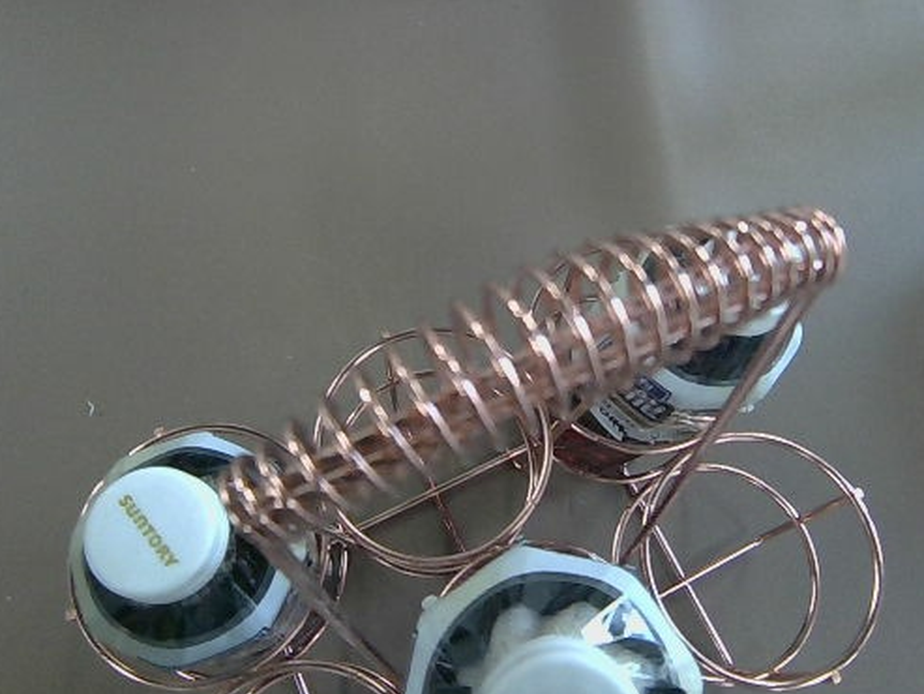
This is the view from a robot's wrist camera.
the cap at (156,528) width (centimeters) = 3.9
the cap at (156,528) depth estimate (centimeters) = 23.6
